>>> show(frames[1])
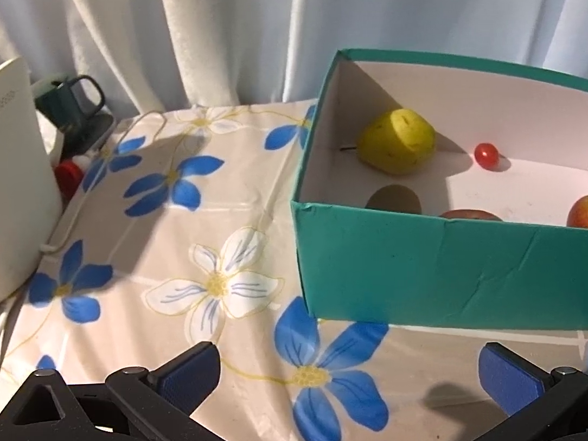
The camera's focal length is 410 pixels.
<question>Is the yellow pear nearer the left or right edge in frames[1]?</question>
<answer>Right</answer>
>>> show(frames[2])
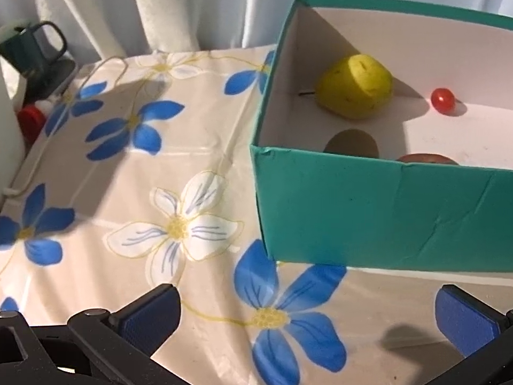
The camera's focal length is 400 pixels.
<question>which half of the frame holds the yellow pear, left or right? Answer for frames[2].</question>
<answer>Right</answer>
